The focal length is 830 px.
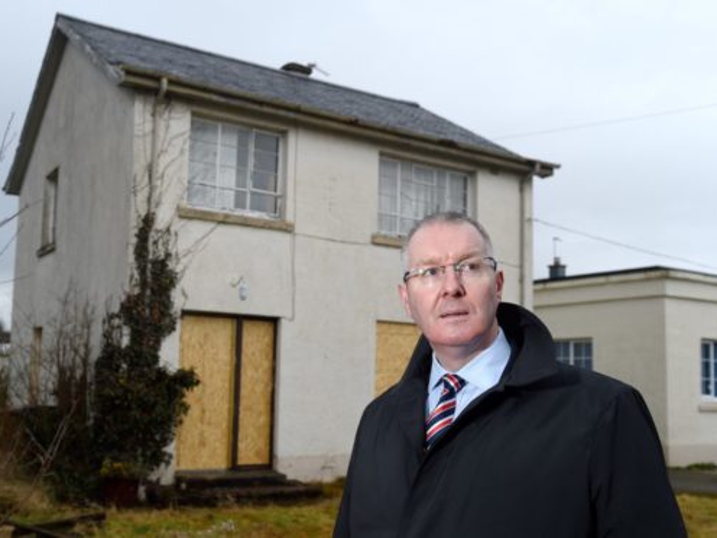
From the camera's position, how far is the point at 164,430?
10926 millimetres

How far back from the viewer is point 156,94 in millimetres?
11775

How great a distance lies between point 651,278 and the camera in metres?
17.9

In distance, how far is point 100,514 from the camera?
30.4 ft

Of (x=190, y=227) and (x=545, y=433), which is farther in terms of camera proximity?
(x=190, y=227)

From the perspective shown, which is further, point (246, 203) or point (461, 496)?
point (246, 203)

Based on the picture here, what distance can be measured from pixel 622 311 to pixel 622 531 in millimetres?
17237

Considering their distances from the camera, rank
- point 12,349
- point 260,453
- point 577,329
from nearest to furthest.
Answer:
point 260,453 → point 12,349 → point 577,329

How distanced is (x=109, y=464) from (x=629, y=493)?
30.4ft

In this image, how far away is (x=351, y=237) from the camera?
13481mm

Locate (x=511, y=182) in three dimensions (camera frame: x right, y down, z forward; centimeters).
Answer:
(280, -158, 1525)

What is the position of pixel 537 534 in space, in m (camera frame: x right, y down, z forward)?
(0.45, 0.67, 2.09)

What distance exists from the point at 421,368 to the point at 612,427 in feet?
2.64

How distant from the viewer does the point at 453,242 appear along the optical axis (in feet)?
8.51

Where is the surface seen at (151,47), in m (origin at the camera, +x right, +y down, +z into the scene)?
(-3.67, -3.93, 14.83)

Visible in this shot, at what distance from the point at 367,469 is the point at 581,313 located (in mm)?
17673

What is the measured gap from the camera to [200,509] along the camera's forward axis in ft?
33.9

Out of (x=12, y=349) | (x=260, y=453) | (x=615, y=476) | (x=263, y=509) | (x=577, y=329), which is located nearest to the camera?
(x=615, y=476)

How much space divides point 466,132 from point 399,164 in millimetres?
3171

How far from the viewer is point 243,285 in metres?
12.2

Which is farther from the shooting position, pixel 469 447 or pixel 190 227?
pixel 190 227

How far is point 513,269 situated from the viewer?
1506cm

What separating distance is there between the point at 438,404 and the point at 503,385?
0.35 metres
